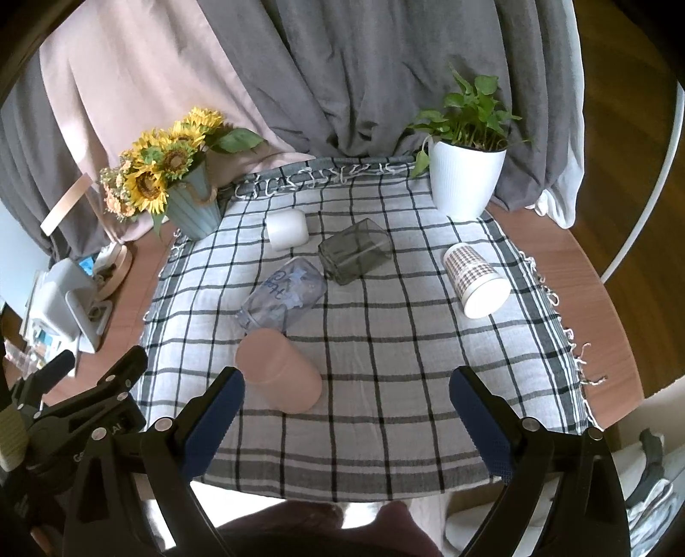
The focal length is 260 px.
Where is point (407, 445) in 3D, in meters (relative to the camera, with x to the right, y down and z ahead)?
(0.069, 0.170, 0.256)

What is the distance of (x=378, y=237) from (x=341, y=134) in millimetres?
294

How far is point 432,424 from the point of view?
26.6 centimetres

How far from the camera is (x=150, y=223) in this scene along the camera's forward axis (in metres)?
0.609

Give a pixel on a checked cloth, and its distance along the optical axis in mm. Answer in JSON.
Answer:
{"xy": [385, 351], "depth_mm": 327}

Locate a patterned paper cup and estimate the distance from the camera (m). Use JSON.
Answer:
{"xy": [475, 285], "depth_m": 0.296}

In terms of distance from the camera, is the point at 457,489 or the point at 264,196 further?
the point at 264,196

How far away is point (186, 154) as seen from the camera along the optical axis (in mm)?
333

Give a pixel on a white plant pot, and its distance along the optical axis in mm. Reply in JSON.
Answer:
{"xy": [465, 180], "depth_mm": 376}

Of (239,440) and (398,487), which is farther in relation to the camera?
(239,440)

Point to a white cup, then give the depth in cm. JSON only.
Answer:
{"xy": [287, 229], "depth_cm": 41.6}

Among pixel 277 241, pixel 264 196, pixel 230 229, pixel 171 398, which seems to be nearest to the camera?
pixel 171 398

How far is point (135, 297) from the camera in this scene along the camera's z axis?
18.18 inches

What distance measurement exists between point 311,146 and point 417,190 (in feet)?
0.919

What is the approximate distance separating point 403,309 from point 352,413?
0.156 m

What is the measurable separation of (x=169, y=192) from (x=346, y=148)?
38.5cm

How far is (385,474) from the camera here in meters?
0.240

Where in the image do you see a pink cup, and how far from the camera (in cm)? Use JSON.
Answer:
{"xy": [278, 371], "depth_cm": 22.0}

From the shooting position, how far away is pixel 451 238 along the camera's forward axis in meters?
0.427

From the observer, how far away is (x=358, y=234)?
1.254 ft

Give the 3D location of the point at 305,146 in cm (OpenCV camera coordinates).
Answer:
(-10.2, -36.5, 57.4)

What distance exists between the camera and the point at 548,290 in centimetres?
33.9

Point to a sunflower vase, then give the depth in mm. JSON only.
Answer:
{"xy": [193, 210], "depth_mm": 457}
